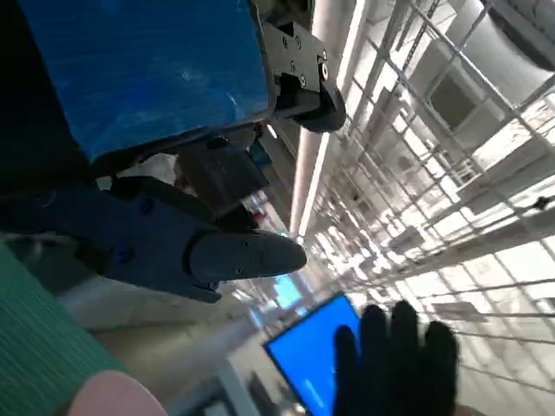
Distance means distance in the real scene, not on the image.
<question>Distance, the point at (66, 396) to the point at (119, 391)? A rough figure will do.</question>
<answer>147 mm</answer>
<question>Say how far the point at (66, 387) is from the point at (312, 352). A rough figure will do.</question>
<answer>800 mm</answer>
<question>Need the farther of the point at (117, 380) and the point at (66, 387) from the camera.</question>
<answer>the point at (66, 387)</answer>
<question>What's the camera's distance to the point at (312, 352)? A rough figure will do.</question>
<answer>1064 mm</answer>
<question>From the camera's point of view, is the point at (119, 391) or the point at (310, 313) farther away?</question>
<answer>the point at (310, 313)</answer>
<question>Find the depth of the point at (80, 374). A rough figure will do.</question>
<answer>424 mm</answer>
